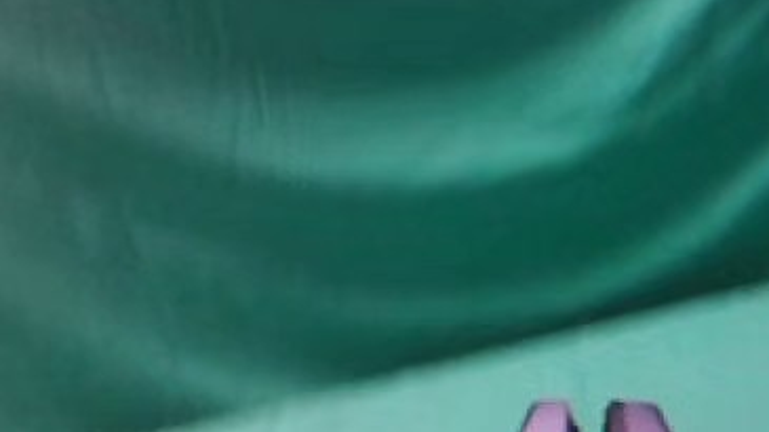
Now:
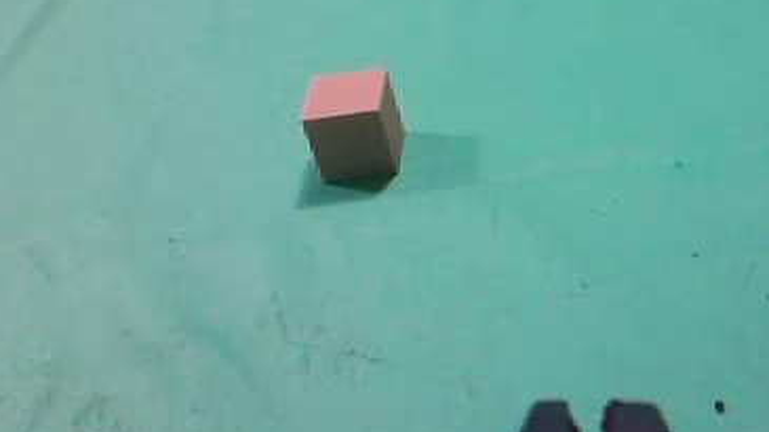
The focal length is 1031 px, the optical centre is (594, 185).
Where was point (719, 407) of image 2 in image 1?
out of view
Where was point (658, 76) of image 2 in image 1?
out of view
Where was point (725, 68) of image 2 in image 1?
out of view
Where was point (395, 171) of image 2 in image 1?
out of view
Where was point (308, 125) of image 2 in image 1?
out of view
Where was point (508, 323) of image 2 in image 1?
out of view
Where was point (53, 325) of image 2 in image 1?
out of view
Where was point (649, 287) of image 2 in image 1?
out of view
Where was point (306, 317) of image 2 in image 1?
out of view
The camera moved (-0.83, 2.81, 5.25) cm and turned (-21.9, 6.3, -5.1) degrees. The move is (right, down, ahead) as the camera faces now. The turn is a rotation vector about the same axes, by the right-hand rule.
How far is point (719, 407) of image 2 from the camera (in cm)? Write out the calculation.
Match in image 1: out of view, so can't triangulate
Depth by eye ≈ 29.1 cm
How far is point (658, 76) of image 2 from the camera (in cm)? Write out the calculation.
Match in image 1: out of view, so can't triangulate
Depth by eye ≈ 43.0 cm
